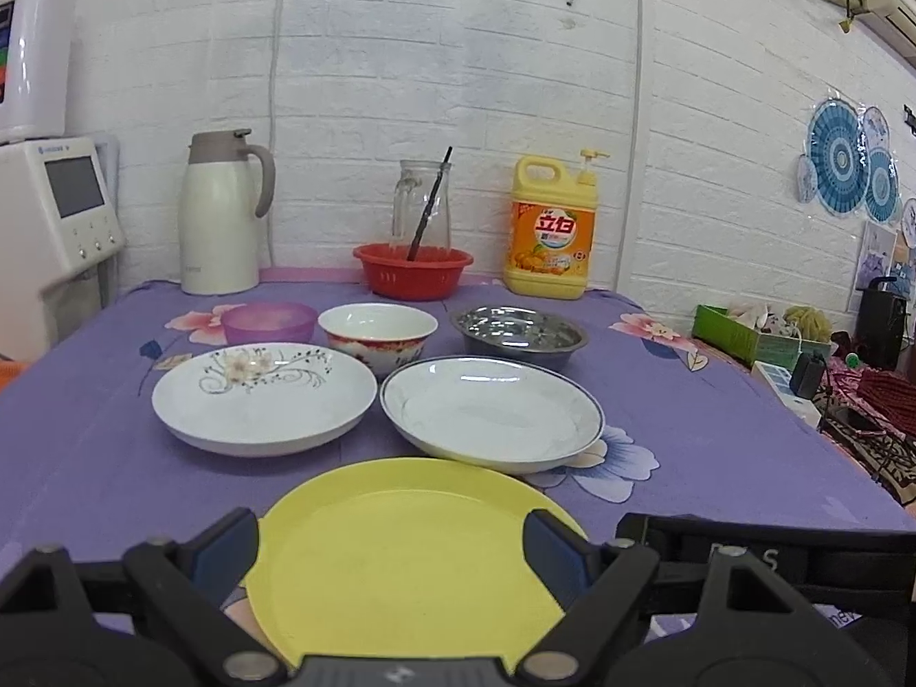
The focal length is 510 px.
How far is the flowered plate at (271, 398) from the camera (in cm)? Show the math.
Actual span ≈ 16.9 cm
Opposite edges: (153, 407), (376, 392)
Span in pixels = √((376 - 153)² + (407 - 392)²) = 224 px
Depth = focal length · actual span / span in pixels = 510 · 16.9 / 224 = 38.5 cm
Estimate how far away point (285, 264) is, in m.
0.86
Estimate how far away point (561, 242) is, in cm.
77.3
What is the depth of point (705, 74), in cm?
74.9
